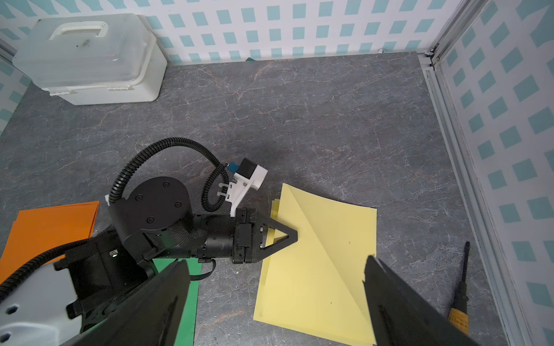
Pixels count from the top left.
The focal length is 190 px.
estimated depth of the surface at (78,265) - 19.5 cm.
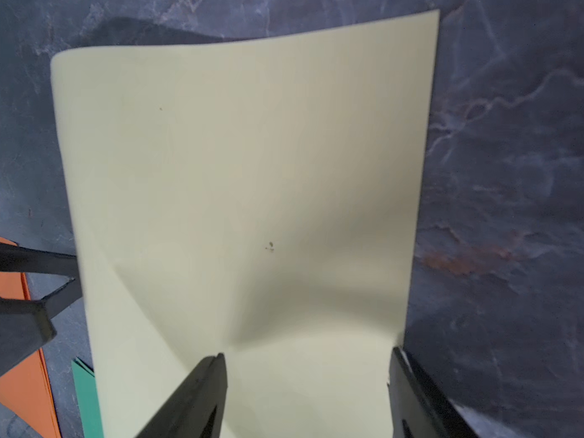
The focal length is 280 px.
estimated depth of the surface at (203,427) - 7.5 cm.
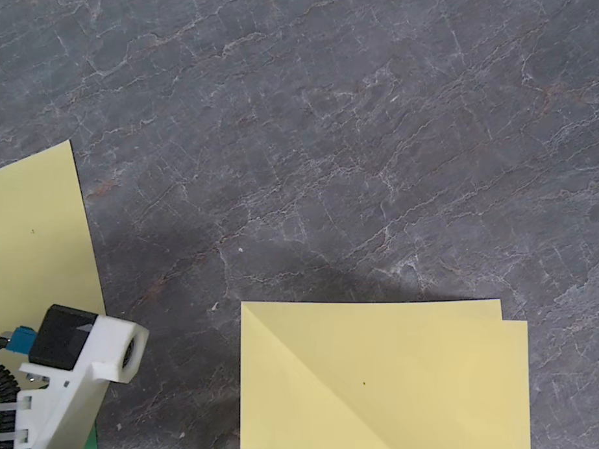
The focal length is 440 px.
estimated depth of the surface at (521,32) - 36.5 cm.
